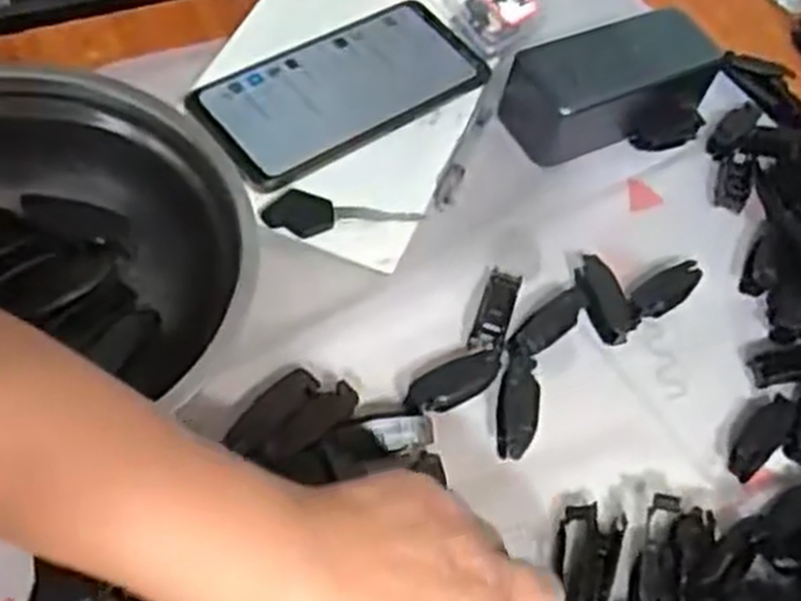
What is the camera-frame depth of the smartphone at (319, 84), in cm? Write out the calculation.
Edge pixels: (223, 146), (452, 31)
Real size across the line of sight ~ 14.7 cm
Apparent size = sqrt((452 - 223)**2 + (146 - 31)**2) = 256 px
Focal length ~ 890 px
Depth = focal length * real size / apparent size = 890 * 14.7 / 256 = 51.1 cm
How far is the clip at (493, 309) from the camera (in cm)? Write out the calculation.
Edge pixels: (506, 272), (483, 350)
Real size across the line of sight ~ 4.1 cm
Apparent size = sqrt((506 - 483)**2 + (350 - 272)**2) = 81 px
Depth = focal length * real size / apparent size = 890 * 4.1 / 81 = 45.0 cm
